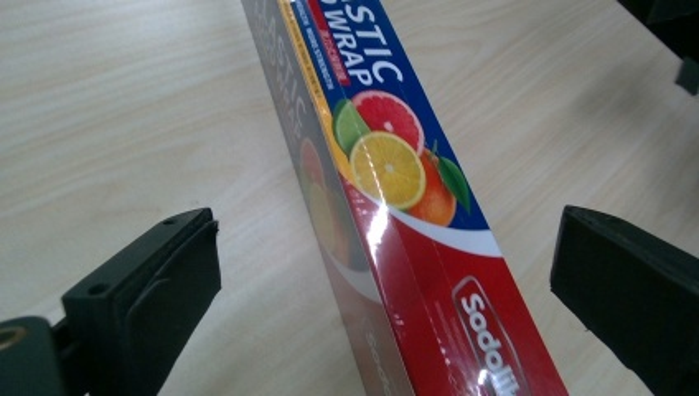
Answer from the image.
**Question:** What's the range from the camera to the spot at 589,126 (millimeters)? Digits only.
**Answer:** 257

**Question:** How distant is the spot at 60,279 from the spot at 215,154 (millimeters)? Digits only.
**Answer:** 80

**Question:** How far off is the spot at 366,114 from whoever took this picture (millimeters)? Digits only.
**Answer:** 139

